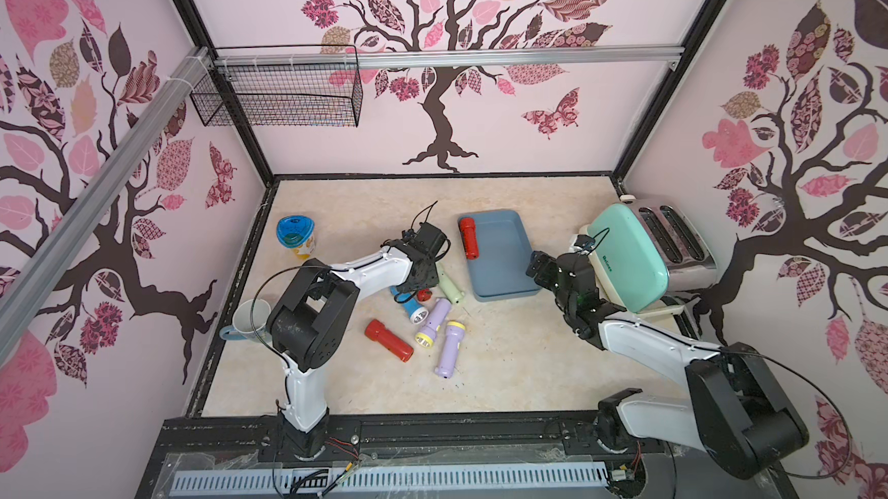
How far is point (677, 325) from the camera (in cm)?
92.3
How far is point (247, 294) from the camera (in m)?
0.971
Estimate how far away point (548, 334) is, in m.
0.896
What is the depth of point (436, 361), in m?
0.853
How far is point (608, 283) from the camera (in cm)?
93.6
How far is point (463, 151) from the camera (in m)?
1.228
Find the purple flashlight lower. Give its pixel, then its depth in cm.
(456, 330), 86.4 cm
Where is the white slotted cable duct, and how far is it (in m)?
(582, 471), 0.720 m
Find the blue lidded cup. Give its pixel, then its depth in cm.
(296, 233), 95.7 cm
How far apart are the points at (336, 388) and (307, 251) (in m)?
0.364
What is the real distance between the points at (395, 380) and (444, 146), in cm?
71.0
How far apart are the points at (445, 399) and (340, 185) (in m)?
0.725
